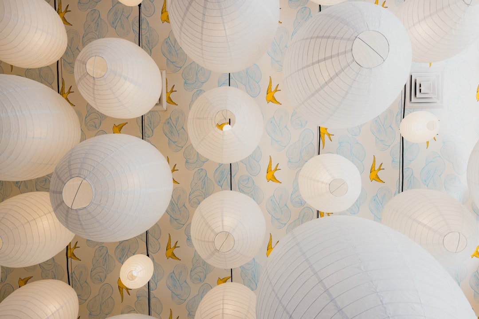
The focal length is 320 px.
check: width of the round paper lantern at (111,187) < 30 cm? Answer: no
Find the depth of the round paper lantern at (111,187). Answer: 1.226 m
